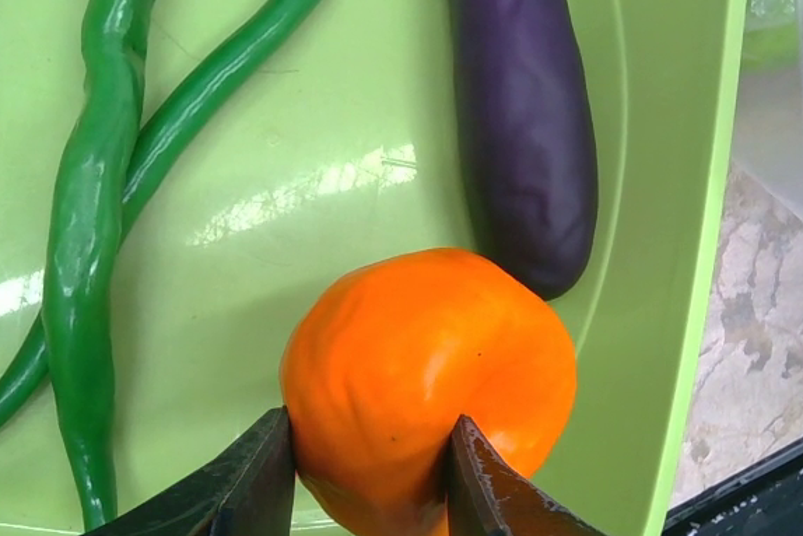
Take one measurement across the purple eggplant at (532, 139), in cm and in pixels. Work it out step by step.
Physical size ~ 5.0 cm
Edges: (460, 146), (594, 134)
Size in pixels = sqrt((594 - 460)**2 + (146 - 134)**2) = 135 px
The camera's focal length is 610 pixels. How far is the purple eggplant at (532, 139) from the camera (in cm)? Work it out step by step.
Depth = focal length * physical size / size in pixels = 610 * 5.0 / 135 = 22.6 cm
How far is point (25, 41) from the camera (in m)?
0.195
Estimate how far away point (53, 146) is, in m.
0.200
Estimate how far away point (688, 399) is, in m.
0.211
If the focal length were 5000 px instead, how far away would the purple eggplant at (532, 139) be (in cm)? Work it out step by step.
Depth = focal length * physical size / size in pixels = 5000 * 5.0 / 135 = 185.2 cm
